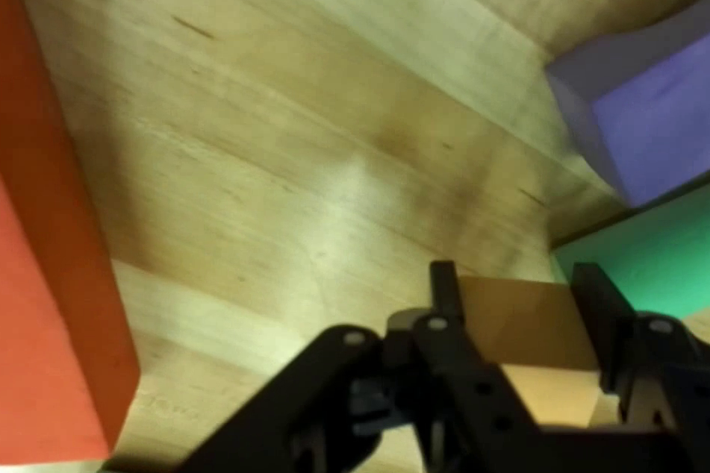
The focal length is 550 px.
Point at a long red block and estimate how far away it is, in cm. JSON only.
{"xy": [0, 305], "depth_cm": 14.7}
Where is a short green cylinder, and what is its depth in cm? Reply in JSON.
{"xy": [695, 242], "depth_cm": 16.9}
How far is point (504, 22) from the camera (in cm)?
16.2
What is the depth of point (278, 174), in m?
0.177
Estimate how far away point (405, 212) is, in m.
0.191
